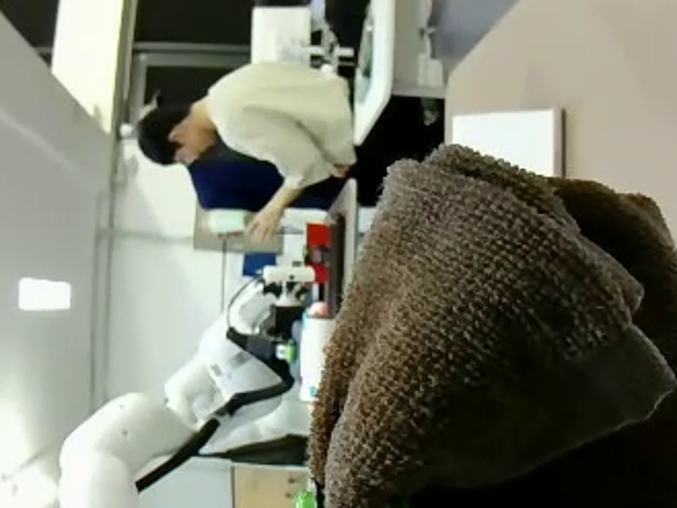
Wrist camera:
depth reading for the spot at pixel (367, 486) (metres)	0.12
spatial distance the spot at pixel (478, 107) to the spot at pixel (237, 332) (metres)	0.50
true distance the spot at pixel (367, 486) to the spot at pixel (169, 221) (metres)	5.75
Distance (the spot at pixel (628, 46), the spot at pixel (369, 313)) (metres)	0.53
the spot at pixel (628, 46) depth estimate (metres)	0.57
the spot at pixel (478, 107) observed depth (metres)	1.01
depth separation the spot at pixel (237, 332) to the spot at pixel (169, 221) (metres)	4.55
far object the spot at pixel (369, 313) vs the spot at pixel (122, 31)	spot at pixel (122, 31)
